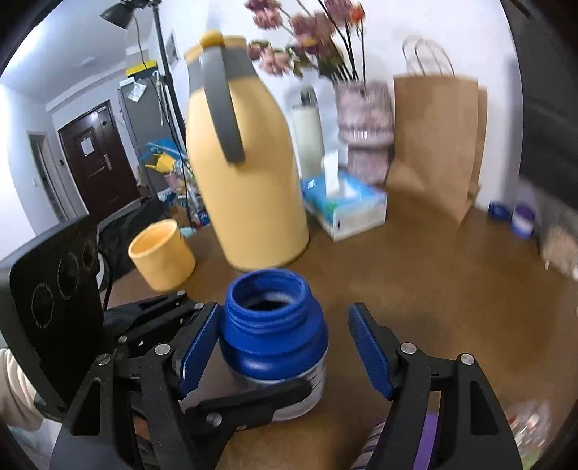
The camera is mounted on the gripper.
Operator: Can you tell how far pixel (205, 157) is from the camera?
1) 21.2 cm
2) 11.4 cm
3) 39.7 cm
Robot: 1) 21.2 cm
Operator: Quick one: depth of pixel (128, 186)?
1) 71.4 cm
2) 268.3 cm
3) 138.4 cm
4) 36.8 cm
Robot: 2) 268.3 cm
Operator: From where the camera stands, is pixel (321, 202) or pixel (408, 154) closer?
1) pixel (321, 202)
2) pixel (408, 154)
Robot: 1) pixel (321, 202)
